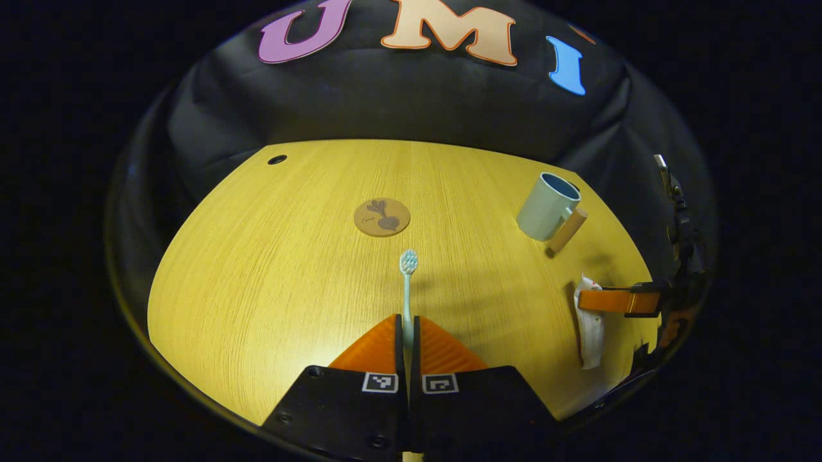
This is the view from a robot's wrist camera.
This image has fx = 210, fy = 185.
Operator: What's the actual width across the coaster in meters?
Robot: 0.080
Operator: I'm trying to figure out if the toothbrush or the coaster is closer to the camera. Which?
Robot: toothbrush
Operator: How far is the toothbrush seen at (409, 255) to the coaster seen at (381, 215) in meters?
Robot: 0.139
